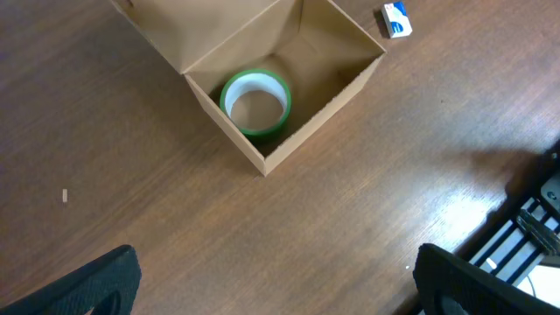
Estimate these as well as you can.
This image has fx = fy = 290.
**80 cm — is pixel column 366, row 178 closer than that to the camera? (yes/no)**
Yes

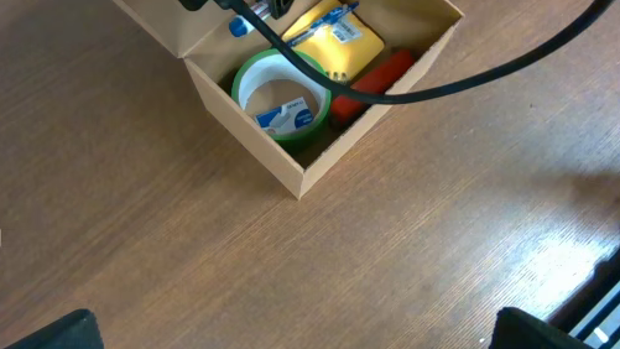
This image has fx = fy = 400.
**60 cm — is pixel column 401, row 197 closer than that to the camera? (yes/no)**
Yes

